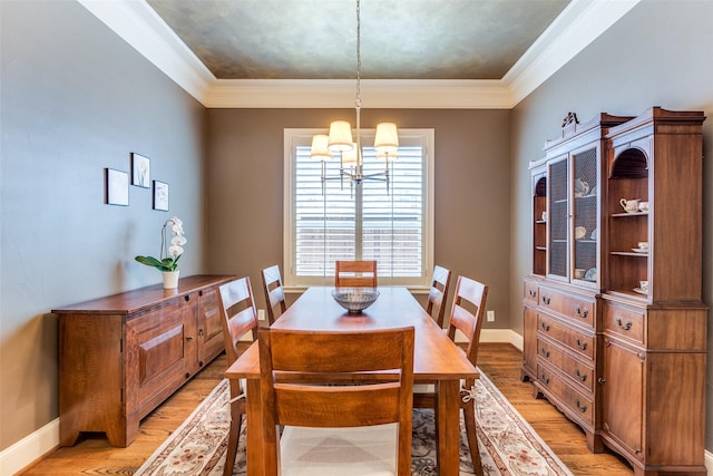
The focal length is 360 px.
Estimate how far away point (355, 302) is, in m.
2.14
